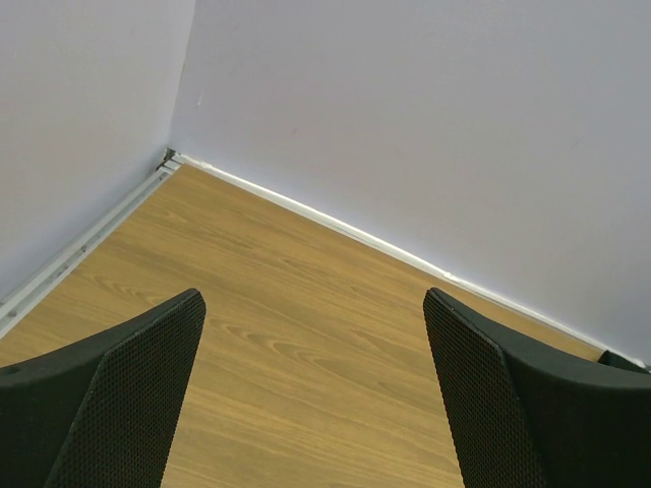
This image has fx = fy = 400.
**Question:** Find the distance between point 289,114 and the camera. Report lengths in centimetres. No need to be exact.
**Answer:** 68 cm

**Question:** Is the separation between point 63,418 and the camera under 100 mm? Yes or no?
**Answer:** yes

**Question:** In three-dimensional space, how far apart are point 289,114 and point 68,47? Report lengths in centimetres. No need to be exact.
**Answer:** 35 cm

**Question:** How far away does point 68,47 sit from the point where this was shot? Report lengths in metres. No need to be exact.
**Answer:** 0.39 m

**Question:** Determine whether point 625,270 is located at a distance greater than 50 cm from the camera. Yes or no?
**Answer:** yes

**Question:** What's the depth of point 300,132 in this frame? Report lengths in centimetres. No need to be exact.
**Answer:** 69 cm

